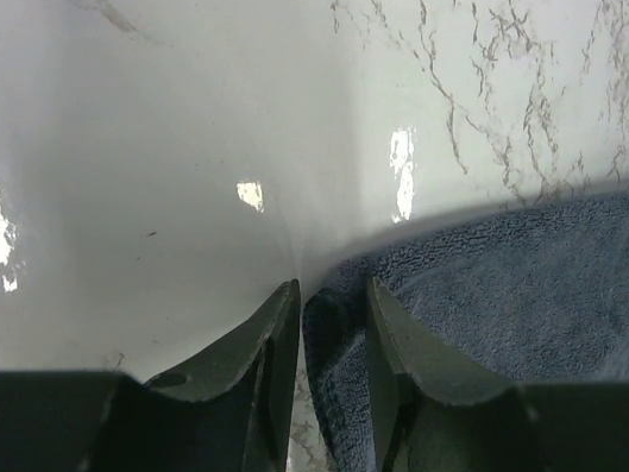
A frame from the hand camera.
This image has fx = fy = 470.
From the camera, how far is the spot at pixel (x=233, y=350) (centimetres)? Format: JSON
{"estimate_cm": 9}

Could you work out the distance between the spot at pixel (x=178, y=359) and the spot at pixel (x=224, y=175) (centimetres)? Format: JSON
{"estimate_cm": 6}

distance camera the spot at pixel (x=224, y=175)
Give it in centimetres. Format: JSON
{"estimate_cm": 13}

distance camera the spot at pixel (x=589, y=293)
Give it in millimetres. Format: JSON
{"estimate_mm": 211}

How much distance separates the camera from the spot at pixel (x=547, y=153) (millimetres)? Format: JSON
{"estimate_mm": 189}

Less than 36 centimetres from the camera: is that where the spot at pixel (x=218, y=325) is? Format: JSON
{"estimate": true}

